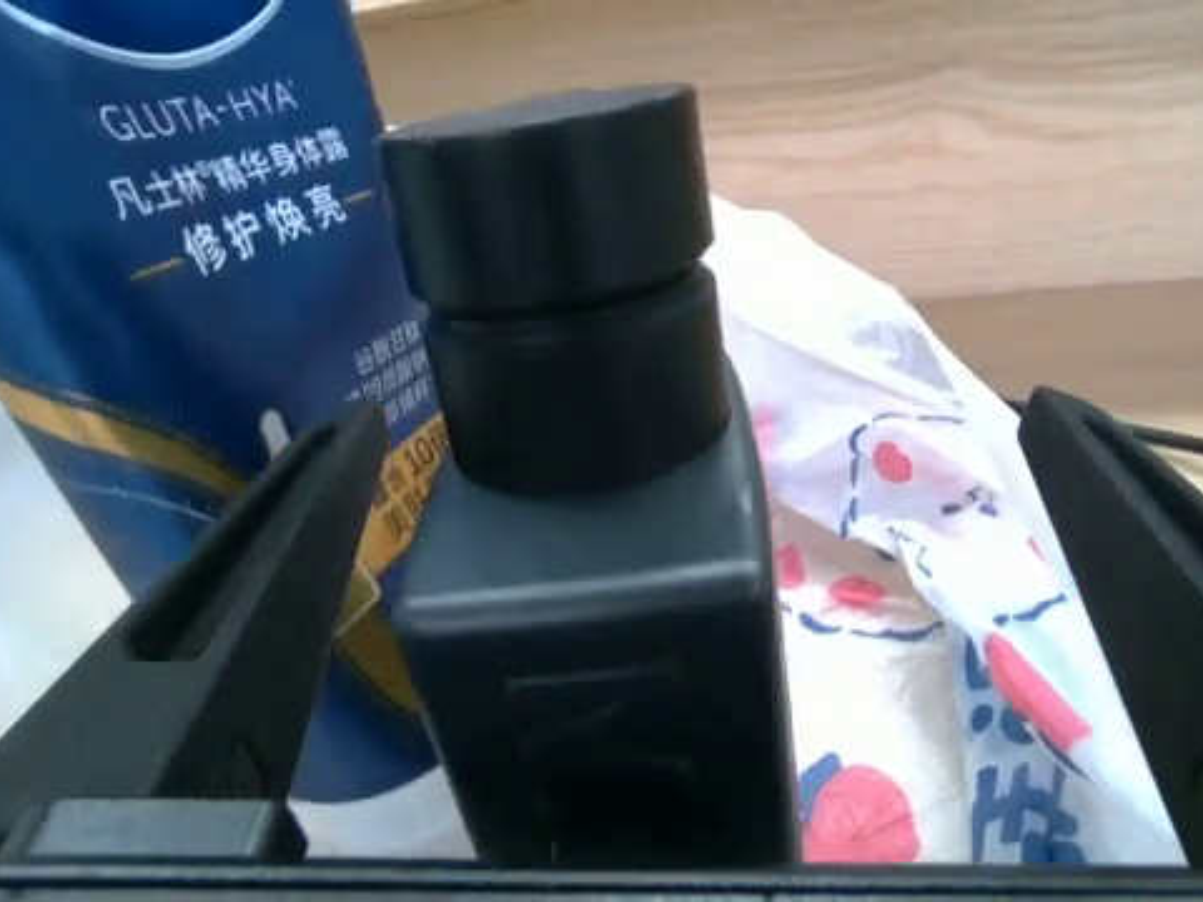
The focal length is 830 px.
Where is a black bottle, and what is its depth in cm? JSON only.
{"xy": [587, 617], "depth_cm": 6.9}
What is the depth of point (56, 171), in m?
0.10
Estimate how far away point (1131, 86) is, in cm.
34.9
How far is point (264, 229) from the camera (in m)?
0.12
